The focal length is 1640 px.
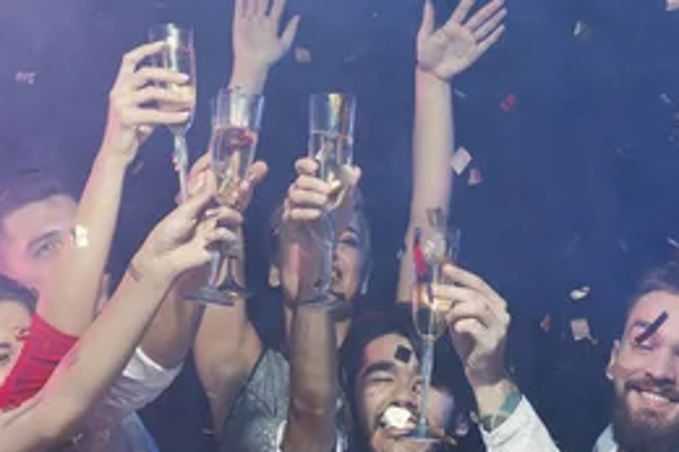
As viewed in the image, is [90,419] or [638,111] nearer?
[90,419]

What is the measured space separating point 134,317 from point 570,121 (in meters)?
1.81

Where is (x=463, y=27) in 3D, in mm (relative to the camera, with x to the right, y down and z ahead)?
(282, -452, 3743)

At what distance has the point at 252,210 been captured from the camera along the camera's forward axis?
149 inches

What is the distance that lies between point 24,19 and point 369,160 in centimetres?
93

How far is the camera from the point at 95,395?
274cm

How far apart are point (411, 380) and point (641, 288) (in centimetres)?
54

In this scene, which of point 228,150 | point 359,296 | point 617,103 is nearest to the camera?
point 228,150

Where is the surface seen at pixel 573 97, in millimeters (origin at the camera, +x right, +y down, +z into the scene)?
(600, -329, 4227)

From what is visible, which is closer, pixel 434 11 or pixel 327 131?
pixel 327 131

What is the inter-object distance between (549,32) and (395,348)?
1.31 metres

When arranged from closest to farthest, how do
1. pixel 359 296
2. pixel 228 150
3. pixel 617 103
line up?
pixel 228 150, pixel 359 296, pixel 617 103

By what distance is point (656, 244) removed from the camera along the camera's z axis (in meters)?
4.21

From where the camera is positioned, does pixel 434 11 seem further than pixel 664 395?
Yes

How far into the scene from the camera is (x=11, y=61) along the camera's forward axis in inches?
143

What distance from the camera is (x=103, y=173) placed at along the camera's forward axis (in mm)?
3031

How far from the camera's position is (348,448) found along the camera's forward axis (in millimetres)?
3240

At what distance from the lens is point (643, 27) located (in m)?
4.26

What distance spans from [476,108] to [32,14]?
1156mm

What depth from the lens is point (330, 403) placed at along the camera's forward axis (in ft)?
9.46

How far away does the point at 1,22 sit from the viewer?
11.9 ft

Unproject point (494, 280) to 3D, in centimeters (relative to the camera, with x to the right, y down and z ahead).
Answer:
(39, 14, 413)

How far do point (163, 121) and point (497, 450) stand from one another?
0.83 meters
